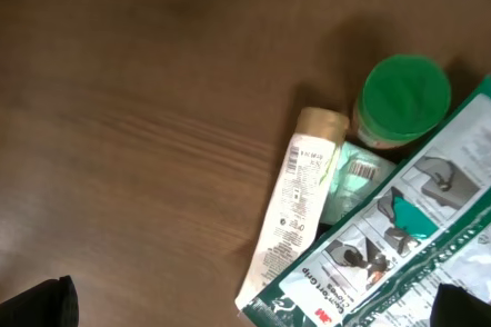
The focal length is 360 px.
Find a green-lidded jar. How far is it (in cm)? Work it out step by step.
Pixel: (402, 101)
Edge pixels: (361, 140), (436, 65)
Span in pixels = √((436 − 361)² + (140 − 65)²) = 106 px
Real span ≈ 8.7 cm
Distance = focal length × real span / span in pixels = 360 × 8.7 / 106 = 29.5 cm
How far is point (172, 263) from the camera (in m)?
0.393
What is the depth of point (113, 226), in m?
0.407
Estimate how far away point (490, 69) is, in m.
0.354
